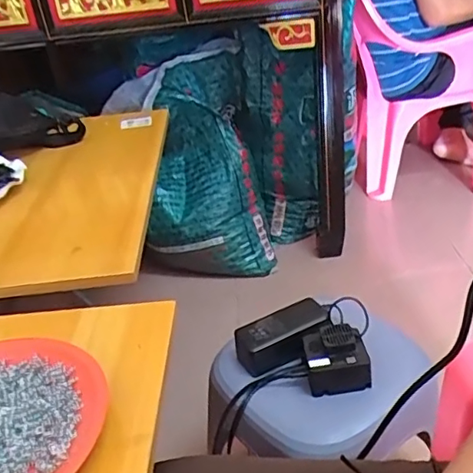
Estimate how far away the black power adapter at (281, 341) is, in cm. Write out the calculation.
Endpoints: (237, 357), (328, 317)
Actual size ≈ 13.6 cm
Size in pixels = √((328 − 237)² + (357 − 317)²) = 99 px
Focal length ≈ 550 px
Distance = focal length × actual size ÷ size in pixels = 550 × 13.6 ÷ 99 = 75.6 cm
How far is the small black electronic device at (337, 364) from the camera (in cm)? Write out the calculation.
Endpoints: (338, 323), (338, 394)
Actual size ≈ 9.1 cm
Size in pixels = 394 − 323 = 71 px
Distance = focal length × actual size ÷ size in pixels = 550 × 9.1 ÷ 71 = 70.5 cm
